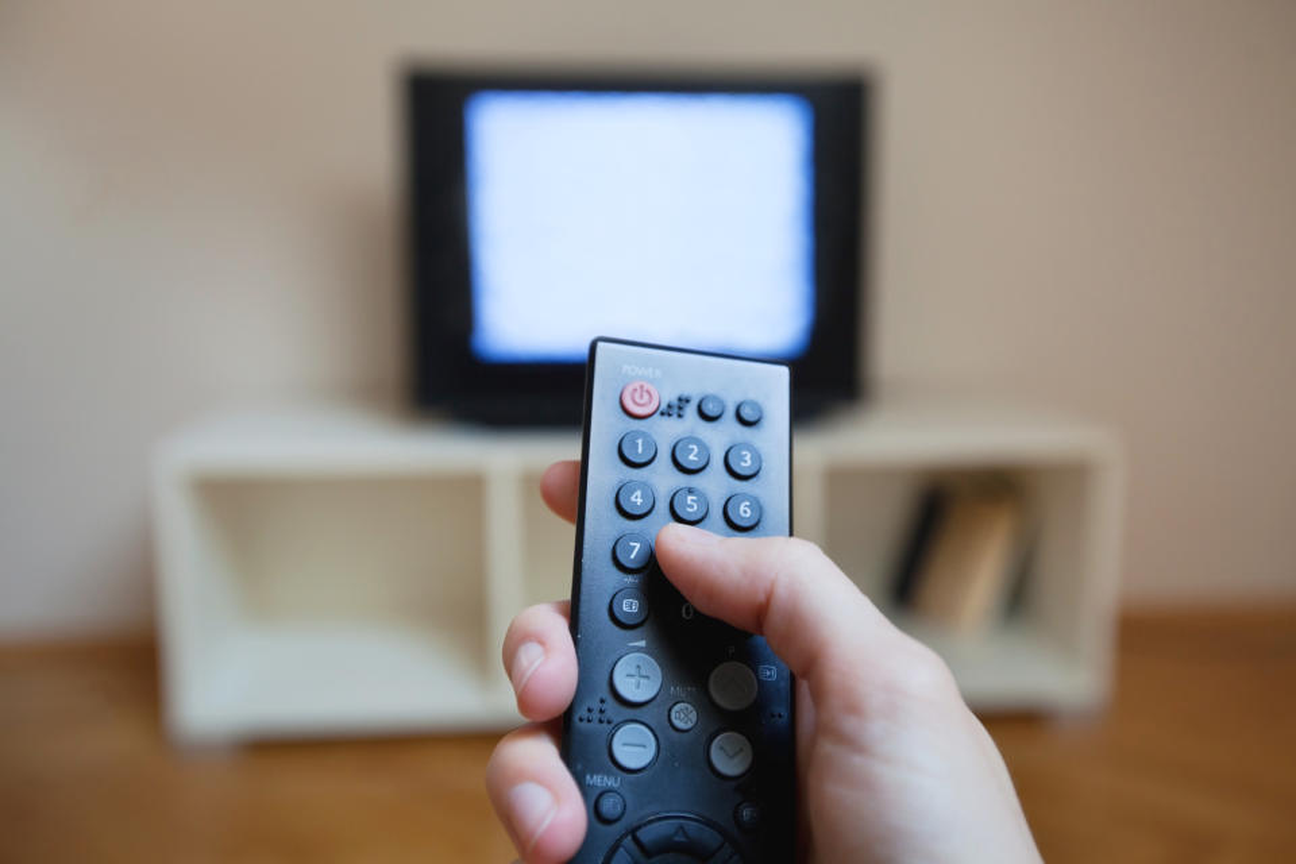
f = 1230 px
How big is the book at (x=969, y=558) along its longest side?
~20 cm

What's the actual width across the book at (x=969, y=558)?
~12 cm

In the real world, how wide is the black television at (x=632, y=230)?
~55 cm

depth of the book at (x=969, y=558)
~159 cm

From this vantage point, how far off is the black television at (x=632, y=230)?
~148 cm

